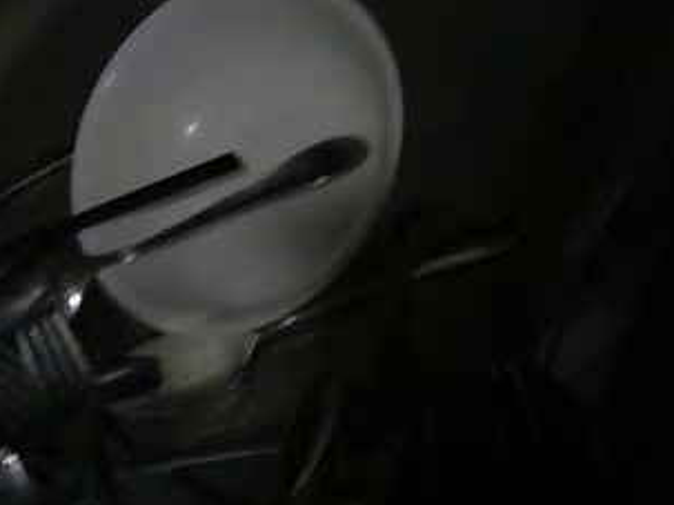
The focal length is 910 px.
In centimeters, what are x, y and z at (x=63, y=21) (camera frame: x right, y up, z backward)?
(-13.2, 11.2, -46.3)

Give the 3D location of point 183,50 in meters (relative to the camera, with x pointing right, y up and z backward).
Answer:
(-0.061, 0.081, -0.378)

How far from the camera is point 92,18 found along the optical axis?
1.515ft

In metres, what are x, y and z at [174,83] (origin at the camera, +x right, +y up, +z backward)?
(-0.065, 0.068, -0.380)

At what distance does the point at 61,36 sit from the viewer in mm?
458

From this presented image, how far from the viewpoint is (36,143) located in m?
0.42

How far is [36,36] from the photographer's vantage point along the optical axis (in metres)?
0.46

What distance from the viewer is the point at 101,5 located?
0.47 metres

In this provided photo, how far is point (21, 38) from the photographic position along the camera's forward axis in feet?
1.51

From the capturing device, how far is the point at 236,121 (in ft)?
1.22

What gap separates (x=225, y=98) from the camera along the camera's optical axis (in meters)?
0.37

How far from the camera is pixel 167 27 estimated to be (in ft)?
1.24
